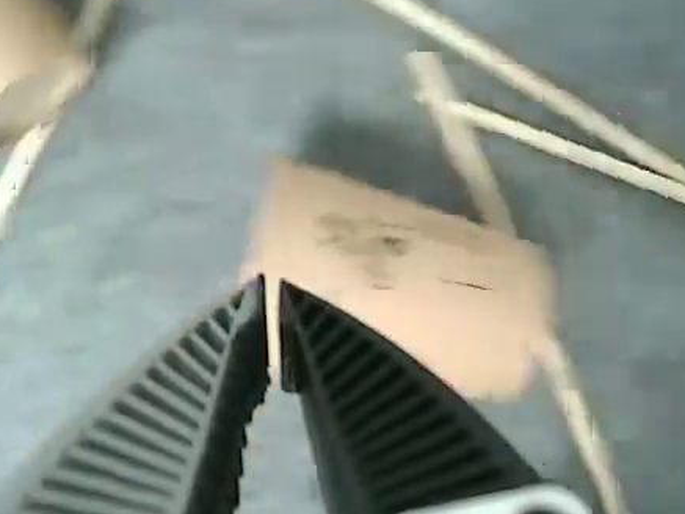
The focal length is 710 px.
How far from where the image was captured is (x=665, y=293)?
0.25 meters

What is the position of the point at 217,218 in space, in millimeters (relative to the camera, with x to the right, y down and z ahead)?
(-44, -13, 245)

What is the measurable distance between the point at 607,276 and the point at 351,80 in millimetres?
109

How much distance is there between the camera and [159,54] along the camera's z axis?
235 mm

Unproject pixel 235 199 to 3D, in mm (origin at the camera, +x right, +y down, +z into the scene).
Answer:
(-37, -20, 244)

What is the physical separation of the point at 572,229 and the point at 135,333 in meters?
0.16

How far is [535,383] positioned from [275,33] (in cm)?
15.1

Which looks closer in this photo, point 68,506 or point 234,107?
point 68,506

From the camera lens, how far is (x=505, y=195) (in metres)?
0.24

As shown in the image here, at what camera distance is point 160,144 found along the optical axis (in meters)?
0.24

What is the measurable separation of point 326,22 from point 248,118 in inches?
1.62

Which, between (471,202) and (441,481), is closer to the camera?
(441,481)

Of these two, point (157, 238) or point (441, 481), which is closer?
point (441, 481)

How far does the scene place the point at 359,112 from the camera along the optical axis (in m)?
0.24

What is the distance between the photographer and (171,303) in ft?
0.83

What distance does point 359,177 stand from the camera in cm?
24.1

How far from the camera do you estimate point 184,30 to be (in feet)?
0.77

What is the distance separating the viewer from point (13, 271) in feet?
0.83

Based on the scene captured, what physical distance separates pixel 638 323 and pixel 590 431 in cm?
4.2

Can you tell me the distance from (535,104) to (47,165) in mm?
167

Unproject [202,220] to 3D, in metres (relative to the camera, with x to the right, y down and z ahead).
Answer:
(-0.048, -0.013, 0.246)
